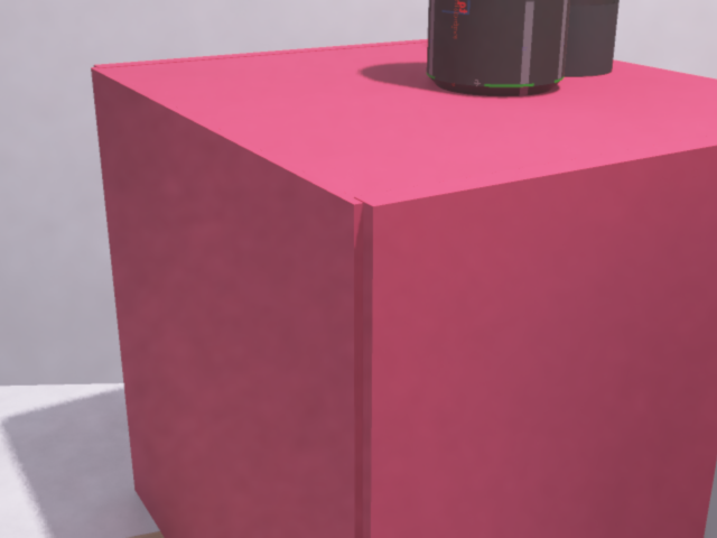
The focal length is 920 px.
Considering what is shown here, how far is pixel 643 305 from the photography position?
383 millimetres

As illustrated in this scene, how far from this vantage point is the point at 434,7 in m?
0.473

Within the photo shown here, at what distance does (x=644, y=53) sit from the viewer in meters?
0.939

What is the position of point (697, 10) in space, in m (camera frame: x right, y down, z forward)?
(0.342, -0.261, 0.925)

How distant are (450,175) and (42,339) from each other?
80.2cm

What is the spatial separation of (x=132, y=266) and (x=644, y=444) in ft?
1.009

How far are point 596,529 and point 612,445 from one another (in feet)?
0.142

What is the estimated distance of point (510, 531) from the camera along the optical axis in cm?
38.6

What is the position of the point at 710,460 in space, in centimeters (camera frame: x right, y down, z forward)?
(17.2, 9.3, 44.8)

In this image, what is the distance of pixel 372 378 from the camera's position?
1.049ft

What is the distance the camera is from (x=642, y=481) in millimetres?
424

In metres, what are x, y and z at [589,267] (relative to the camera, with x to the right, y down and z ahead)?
(0.090, -0.001, 0.359)

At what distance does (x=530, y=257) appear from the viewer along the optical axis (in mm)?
340

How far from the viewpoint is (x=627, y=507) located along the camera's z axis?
424 mm

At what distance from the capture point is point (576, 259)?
35.3 centimetres

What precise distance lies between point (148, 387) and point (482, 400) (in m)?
0.283

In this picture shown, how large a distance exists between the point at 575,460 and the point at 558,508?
2.3 cm
